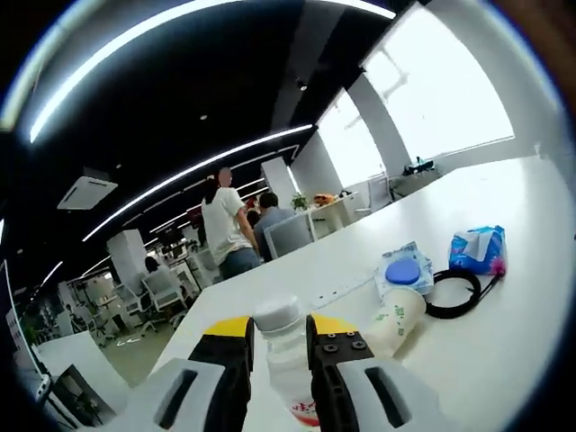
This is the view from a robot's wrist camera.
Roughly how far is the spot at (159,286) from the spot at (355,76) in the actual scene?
approx. 17.9 feet
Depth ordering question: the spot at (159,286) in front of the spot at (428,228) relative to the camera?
no
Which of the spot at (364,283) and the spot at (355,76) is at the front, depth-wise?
the spot at (364,283)
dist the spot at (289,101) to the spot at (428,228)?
approx. 14.2 feet
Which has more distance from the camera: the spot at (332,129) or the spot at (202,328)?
the spot at (332,129)
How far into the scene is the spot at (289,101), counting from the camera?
approx. 12.1 feet
